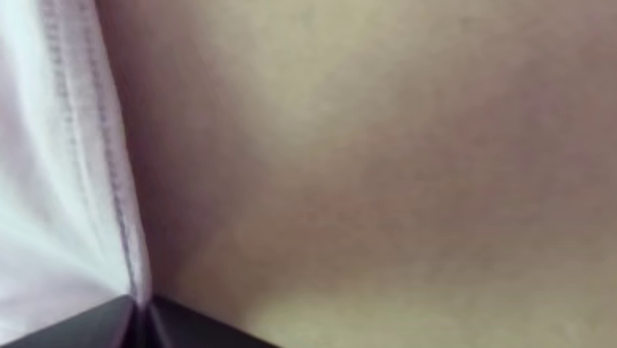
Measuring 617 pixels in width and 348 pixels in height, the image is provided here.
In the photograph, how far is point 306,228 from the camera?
0.360 feet

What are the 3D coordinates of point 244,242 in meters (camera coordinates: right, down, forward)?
(-0.013, 0.014, 0.112)

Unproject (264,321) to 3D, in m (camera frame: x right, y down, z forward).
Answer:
(-0.008, 0.031, 0.114)

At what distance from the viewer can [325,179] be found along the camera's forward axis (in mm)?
108

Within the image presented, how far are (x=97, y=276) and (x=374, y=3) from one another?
8.3 centimetres

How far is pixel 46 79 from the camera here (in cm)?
10.6

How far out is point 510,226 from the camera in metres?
0.101

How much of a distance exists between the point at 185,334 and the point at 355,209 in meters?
0.045

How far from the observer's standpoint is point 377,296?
10.8 cm

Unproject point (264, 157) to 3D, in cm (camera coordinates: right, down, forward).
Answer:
(-0.9, -0.3, 10.9)

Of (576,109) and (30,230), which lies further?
(30,230)

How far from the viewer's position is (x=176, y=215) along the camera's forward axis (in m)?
0.114

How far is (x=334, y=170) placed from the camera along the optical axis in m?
0.107

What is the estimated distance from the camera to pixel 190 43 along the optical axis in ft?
0.359

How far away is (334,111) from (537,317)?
5.9 centimetres

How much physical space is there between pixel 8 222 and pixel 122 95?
45 millimetres

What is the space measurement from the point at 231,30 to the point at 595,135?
0.250 ft

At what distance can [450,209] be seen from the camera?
10.3 cm
